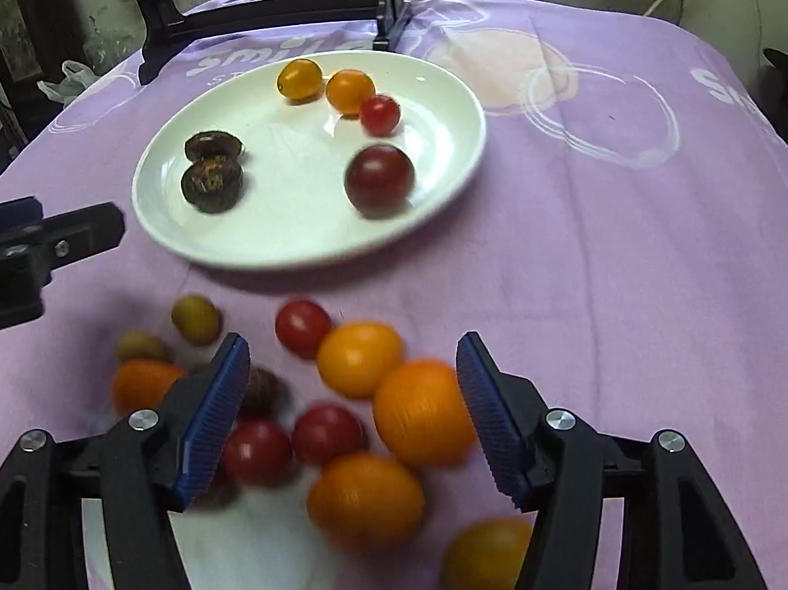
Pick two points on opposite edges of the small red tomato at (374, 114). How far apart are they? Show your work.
Physical size ~ 3.0 cm
Endpoints: (360, 113), (400, 118)
Size in pixels = sqrt((400 - 360)**2 + (118 - 113)**2) = 40 px
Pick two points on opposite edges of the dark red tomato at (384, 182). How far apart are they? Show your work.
Physical size ~ 4.0 cm
Endpoints: (344, 182), (415, 182)
Size in pixels = 415 - 344 = 71 px
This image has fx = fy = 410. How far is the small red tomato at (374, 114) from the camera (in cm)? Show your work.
Distance = focal length * physical size / size in pixels = 410 * 3.0 / 40 = 30.8 cm
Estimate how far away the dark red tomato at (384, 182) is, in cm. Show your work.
Distance = focal length * physical size / size in pixels = 410 * 4.0 / 71 = 23.1 cm
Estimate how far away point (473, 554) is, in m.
0.104
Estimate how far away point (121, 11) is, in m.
1.161
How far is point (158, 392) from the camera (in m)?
0.154
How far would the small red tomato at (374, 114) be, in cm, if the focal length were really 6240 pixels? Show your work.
Distance = focal length * physical size / size in pixels = 6240 * 3.0 / 40 = 468.0 cm
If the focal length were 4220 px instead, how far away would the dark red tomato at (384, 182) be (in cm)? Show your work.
Distance = focal length * physical size / size in pixels = 4220 * 4.0 / 71 = 237.7 cm
